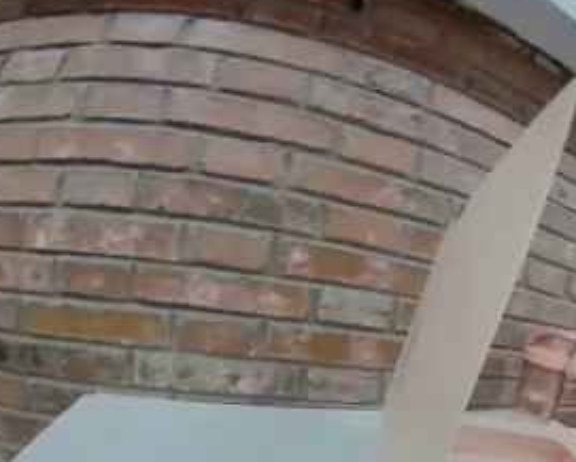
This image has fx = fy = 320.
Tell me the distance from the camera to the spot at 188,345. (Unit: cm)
About 43.6 cm
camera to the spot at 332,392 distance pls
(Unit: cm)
About 43.2 cm
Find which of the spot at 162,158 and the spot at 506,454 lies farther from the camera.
The spot at 162,158
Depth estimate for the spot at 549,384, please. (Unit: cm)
About 33.0 cm
